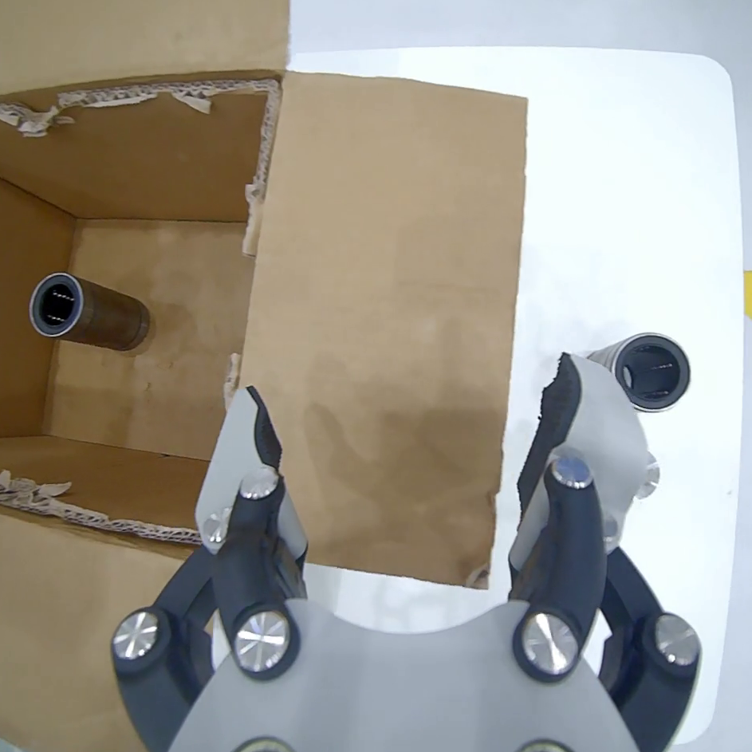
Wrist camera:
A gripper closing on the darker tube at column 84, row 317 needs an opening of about 4.9 centimeters.
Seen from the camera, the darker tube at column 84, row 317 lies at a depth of 27.8 centimeters.
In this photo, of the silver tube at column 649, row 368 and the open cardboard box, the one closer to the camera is the open cardboard box.
